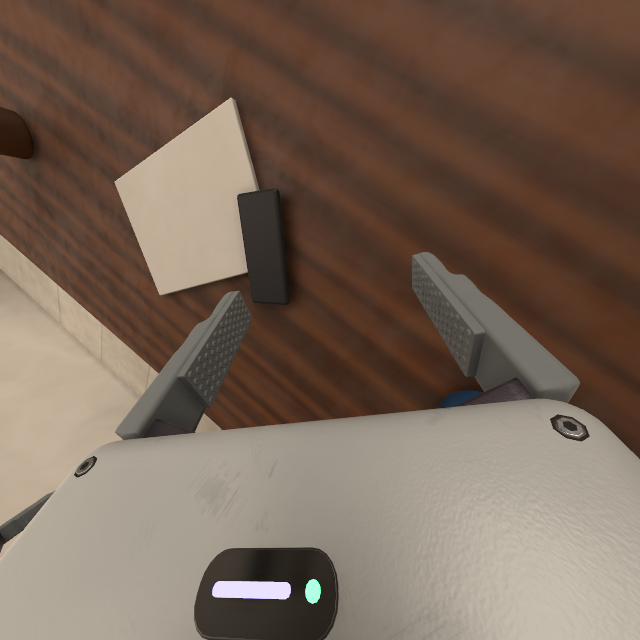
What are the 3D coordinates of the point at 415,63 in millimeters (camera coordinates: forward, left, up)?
(201, -82, 221)

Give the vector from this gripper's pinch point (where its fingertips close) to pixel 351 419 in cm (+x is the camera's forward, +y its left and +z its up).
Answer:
(-9.7, -0.4, -4.0)

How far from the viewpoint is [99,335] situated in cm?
209.2

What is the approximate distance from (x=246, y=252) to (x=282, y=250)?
0.054 metres

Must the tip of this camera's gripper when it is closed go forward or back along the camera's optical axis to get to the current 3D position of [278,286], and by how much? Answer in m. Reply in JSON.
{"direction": "forward", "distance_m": 0.158}

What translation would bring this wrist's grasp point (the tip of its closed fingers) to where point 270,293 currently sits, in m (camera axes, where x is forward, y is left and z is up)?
(0.167, 0.069, 0.017)

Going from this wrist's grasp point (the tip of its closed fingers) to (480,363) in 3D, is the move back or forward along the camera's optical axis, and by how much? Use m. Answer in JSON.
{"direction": "back", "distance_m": 0.065}

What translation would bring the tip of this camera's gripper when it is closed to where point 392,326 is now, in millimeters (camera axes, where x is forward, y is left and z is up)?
(135, -84, -27)

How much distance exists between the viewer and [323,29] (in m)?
0.218

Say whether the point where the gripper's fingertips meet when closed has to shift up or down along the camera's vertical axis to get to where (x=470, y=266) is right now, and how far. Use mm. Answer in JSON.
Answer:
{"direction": "up", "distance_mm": 34}

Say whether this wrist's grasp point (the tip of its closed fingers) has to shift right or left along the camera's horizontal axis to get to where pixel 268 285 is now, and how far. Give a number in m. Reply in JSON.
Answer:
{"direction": "left", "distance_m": 0.071}

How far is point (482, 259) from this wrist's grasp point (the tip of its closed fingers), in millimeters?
178

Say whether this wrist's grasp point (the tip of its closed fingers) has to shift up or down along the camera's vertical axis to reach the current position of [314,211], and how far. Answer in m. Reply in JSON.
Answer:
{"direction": "up", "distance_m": 0.108}

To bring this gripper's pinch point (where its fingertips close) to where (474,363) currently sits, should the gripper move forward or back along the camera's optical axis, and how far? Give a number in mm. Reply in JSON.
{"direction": "back", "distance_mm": 63}

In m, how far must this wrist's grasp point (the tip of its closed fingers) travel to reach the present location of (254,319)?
0.239

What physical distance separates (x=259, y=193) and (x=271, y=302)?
132 millimetres

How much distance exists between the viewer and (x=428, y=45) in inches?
7.66

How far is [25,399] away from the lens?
1.766m

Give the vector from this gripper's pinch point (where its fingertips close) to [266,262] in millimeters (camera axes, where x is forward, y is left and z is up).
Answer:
(154, 71, 55)

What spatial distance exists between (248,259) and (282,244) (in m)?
0.055
